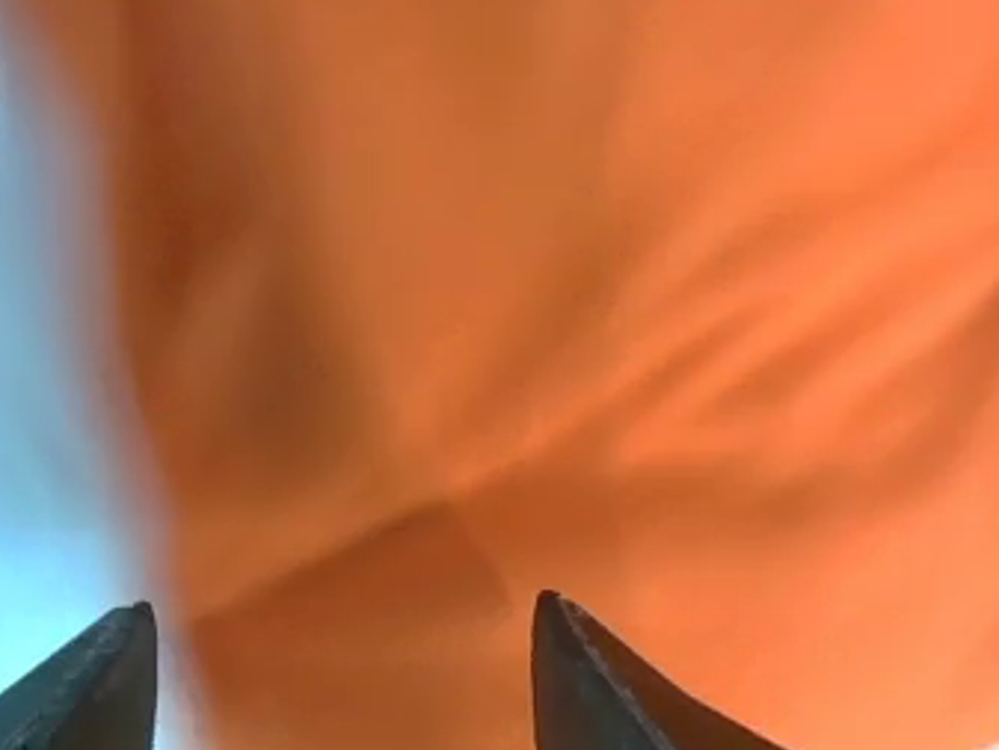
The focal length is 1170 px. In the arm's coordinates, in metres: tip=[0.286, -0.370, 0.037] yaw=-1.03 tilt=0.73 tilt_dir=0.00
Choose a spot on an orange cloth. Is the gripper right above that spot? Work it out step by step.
Orange cloth: pixel (588, 143)
Spot straight below the gripper: (286, 587)
Offset right in the image ≈ 0.041 m
Offset up in the image ≈ 0.061 m
Image right, in the arm's axes = (cos(yaw), sin(yaw)) = (cos(-1.03), sin(-1.03)) = (0.515, -0.857)
Image up, in the arm's axes = (-sin(yaw), cos(yaw)) = (0.857, 0.515)
Move = offset right × image right + offset up × image up = 0.041 × (0.515, -0.857) + 0.061 × (0.857, 0.515) = (0.073, -0.004) m
Goal = tip + move = (0.286, -0.370) + (0.073, -0.004) = (0.359, -0.374) m
Distance to move = √(0.073² + (-0.004)²) = 0.073 m
Lined up (within 0.02 m)? 0.073 ≥ 0.02, so no
